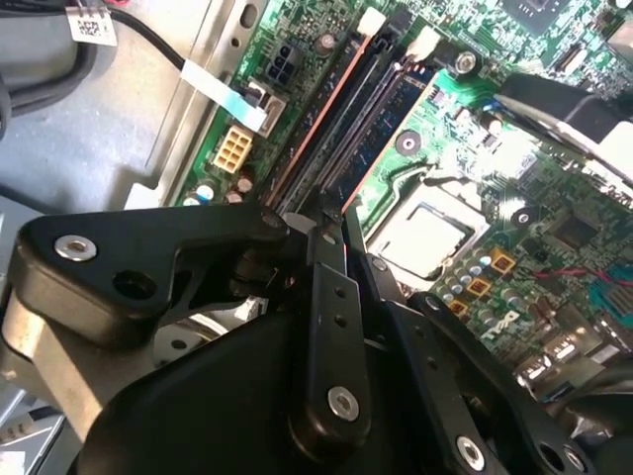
From the lens, the spot at x=392, y=196 is about 0.192 metres away.
The spot at x=583, y=416 and the spot at x=85, y=140 sit about 0.279 metres from each other.
The actual distance between the spot at x=530, y=390 and the spot at x=32, y=428 is close to 0.273 metres.
In this photo, of the spot at x=229, y=356 and the spot at x=530, y=390, the one closer to the camera is the spot at x=229, y=356.
Checking the spot at x=43, y=332 against the spot at x=85, y=140, the farther from the camera turns out to be the spot at x=85, y=140.
Measured from the camera, the spot at x=583, y=416 is 0.188 metres away.
The direct distance between the spot at x=229, y=356 and the spot at x=392, y=196 works out to 0.139 metres.
The camera is separated from the spot at x=32, y=428 by 0.136 metres.
